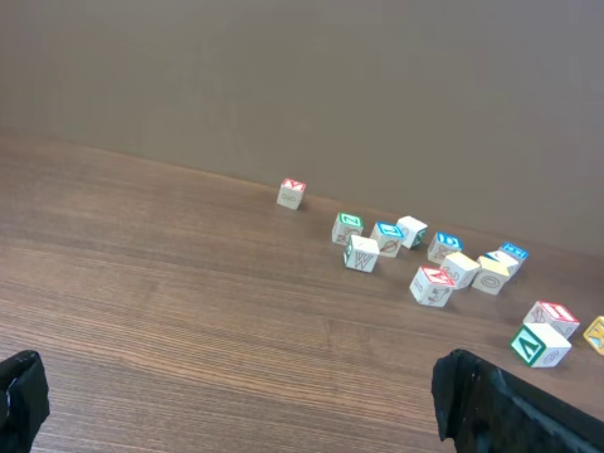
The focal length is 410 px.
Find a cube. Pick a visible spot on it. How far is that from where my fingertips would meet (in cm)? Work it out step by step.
Where the fingertips would meet: at (244, 372), depth ≈ 9.5 cm
Cube: at (541, 346), depth ≈ 37.2 cm
Forward = object depth - fingertip depth = 37.2 - 9.5 = 27.7 cm
Right of the fingertips ≈ 27.1 cm
Down from the fingertips ≈ 7.6 cm
Distance = sqrt(forward^2 + right^2 + down^2) = sqrt(27.7^2 + 27.1^2 + 7.6^2) = 39.5 cm
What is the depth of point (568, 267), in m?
0.592
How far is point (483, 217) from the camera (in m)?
0.630
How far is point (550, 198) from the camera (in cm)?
60.7
